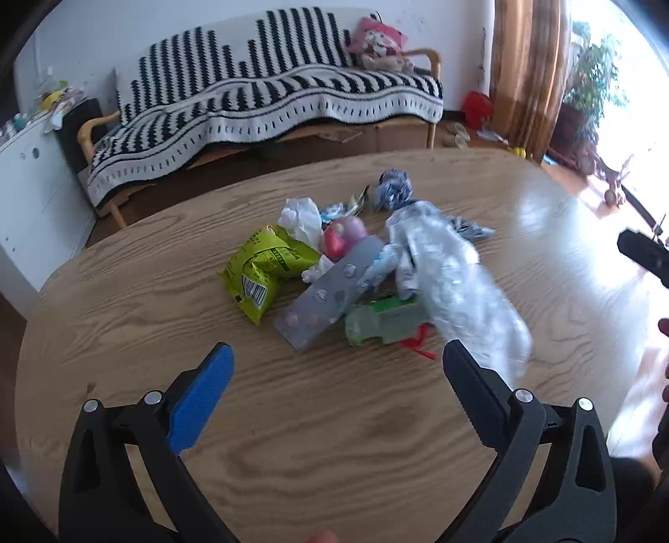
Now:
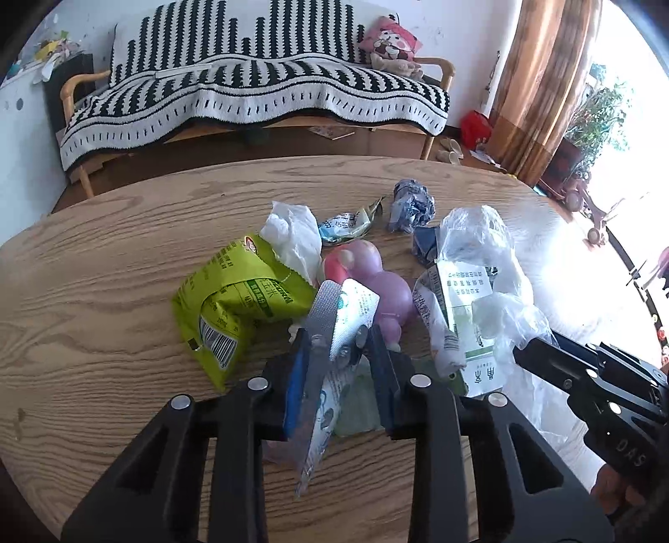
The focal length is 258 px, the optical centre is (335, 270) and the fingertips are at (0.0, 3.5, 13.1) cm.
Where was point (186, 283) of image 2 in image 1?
[231, 259]
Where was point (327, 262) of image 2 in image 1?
[325, 234]
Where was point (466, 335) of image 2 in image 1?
[421, 271]
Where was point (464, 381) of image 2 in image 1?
[422, 303]
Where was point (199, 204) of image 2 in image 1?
[232, 213]
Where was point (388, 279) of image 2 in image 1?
[368, 239]
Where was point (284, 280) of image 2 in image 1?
[295, 248]
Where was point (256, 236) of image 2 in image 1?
[275, 225]
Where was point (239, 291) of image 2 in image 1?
[265, 255]
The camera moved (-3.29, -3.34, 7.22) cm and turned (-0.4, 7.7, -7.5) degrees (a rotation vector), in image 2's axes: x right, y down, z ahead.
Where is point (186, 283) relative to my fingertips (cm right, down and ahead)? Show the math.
Match in image 1: (231, 259)
Lens distortion: too large to triangulate
Estimated depth ≈ 13.3 cm
Right of the camera ≈ -8.8 cm
Down from the camera ≈ 0.8 cm
From the fingertips = (right, down, depth) - fingertips = (-8.8, 0.8, 13.3) - (0.0, 3.5, 13.1) = (-8.8, -2.7, 0.2) cm
Between the fingers? no
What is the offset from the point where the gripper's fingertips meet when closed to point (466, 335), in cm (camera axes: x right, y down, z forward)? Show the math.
Match in image 1: (421, 271)
Lens distortion: too large to triangulate
Estimated depth ≈ 15.3 cm
Right of the camera ≈ 8.7 cm
Down from the camera ≈ 4.3 cm
From the fingertips = (right, down, depth) - fingertips = (8.7, 4.3, 15.3) - (0.0, 3.5, 13.1) = (8.7, 0.8, 2.2) cm
Between the fingers? no
